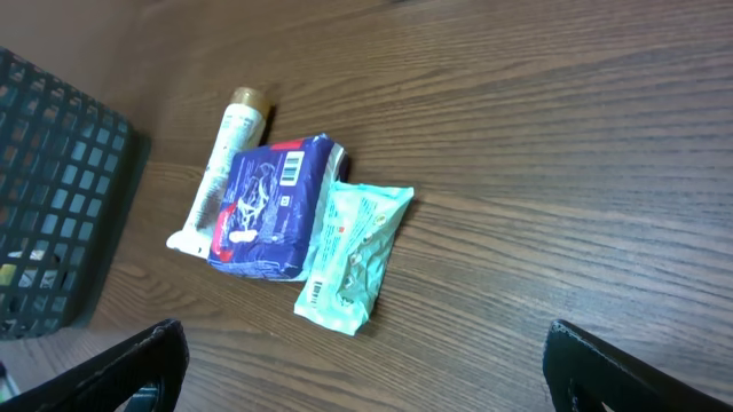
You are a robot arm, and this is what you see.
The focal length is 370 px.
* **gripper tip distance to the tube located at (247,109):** 0.38 m
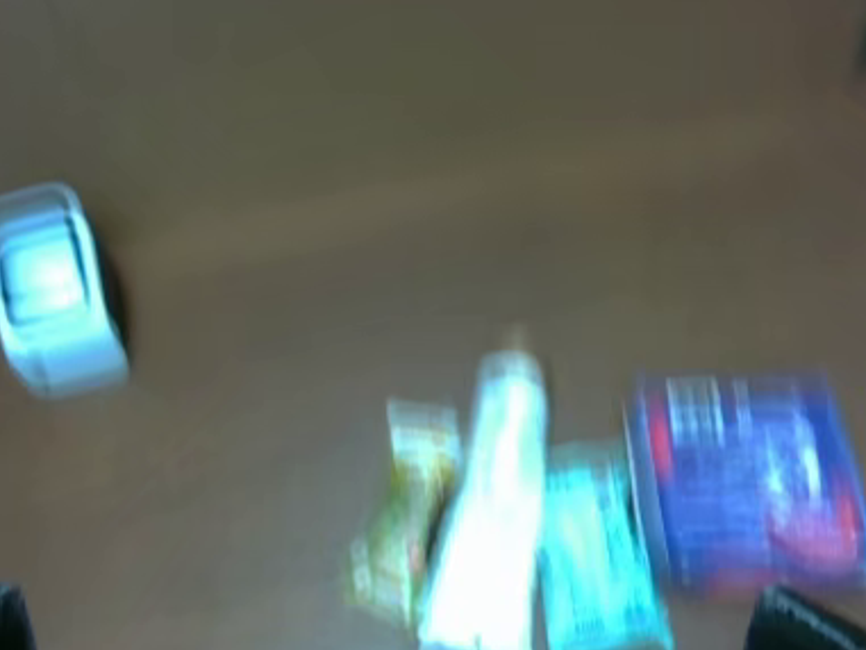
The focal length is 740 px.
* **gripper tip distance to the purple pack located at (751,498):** 0.43 m
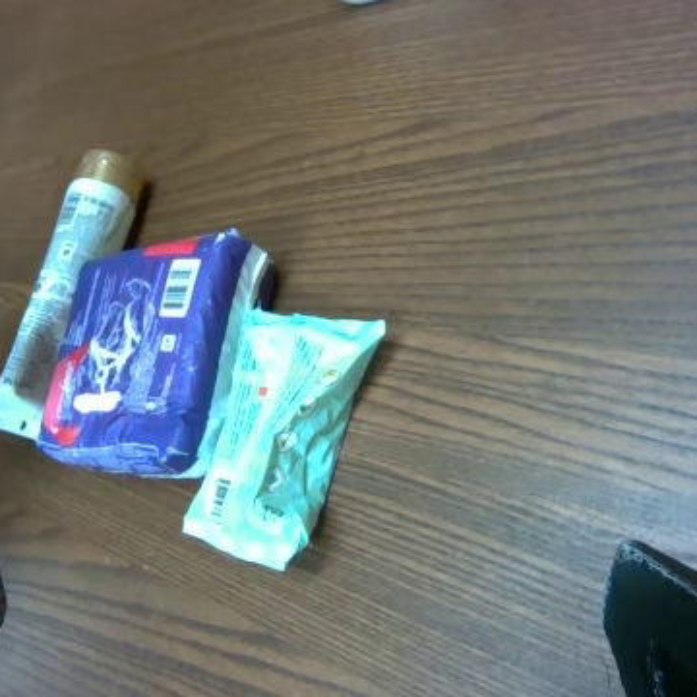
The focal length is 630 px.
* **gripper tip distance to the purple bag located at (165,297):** 0.26 m
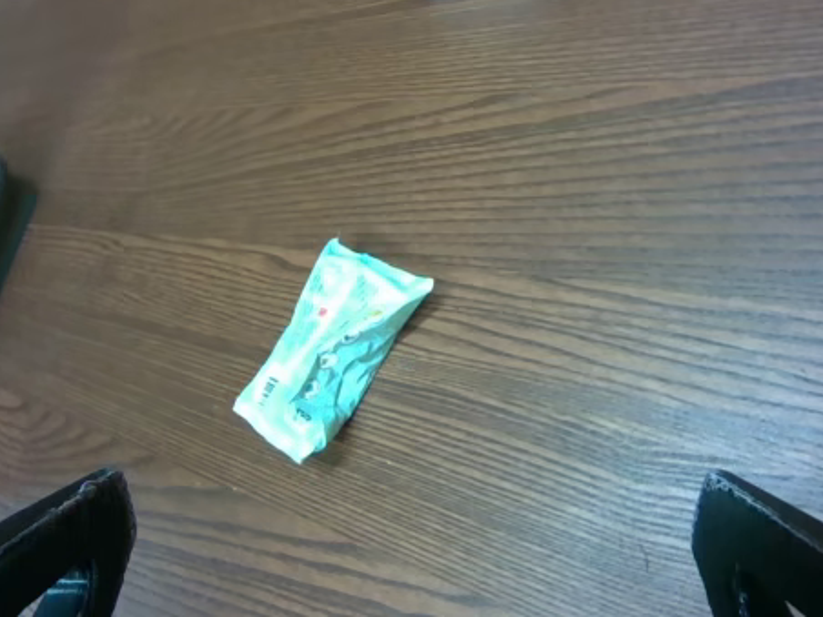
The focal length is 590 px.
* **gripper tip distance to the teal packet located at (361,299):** 0.24 m
